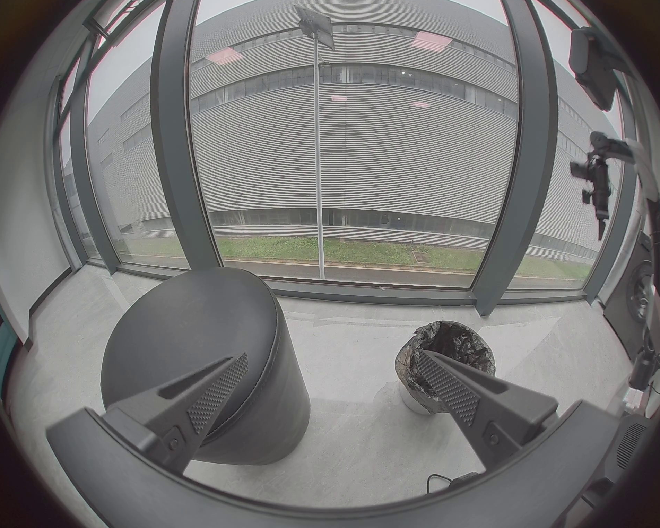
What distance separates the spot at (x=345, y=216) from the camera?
733 millimetres
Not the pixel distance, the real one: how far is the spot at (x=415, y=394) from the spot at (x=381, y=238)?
601 millimetres
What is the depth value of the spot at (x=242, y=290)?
269 millimetres
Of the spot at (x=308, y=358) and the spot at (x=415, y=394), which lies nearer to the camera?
the spot at (x=415, y=394)
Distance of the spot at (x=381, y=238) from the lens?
766 millimetres
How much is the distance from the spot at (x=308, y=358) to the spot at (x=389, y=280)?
530 millimetres
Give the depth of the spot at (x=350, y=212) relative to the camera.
723 millimetres
